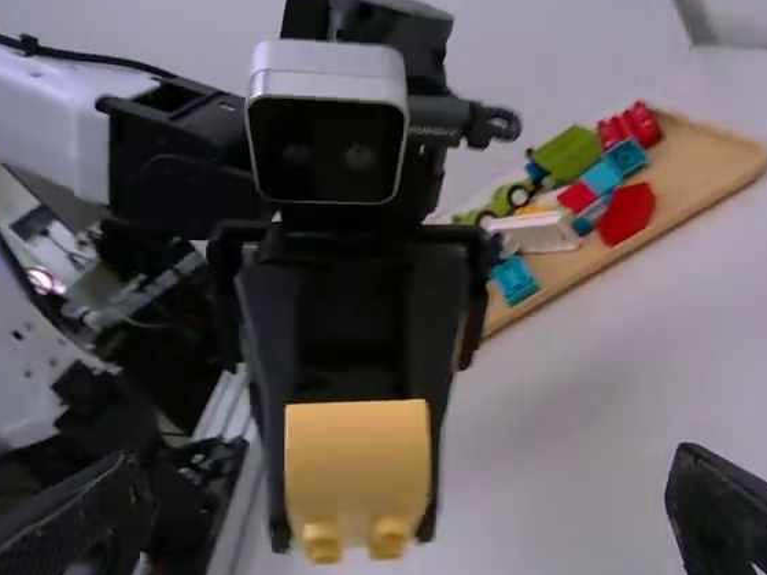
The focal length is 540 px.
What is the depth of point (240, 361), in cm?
20.8
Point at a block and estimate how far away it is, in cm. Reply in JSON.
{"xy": [360, 460], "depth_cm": 11.7}
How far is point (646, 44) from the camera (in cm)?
75.2
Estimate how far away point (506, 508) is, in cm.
34.0
